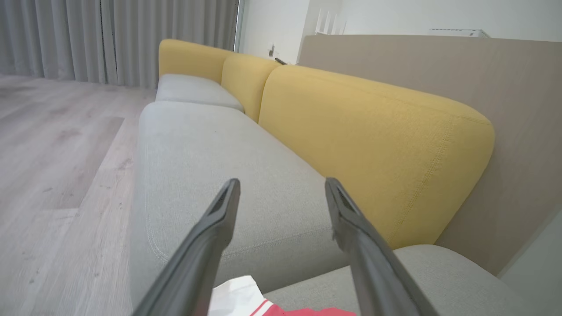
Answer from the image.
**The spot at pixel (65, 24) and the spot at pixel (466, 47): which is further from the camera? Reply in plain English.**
Comparing the spot at pixel (466, 47) and the spot at pixel (65, 24), the more distant object is the spot at pixel (65, 24).

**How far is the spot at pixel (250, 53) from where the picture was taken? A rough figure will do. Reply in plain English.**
The estimated depth of the spot at pixel (250, 53) from the camera is 95 inches.

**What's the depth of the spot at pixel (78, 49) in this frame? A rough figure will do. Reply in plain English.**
Seen from the camera, the spot at pixel (78, 49) lies at a depth of 92 inches.

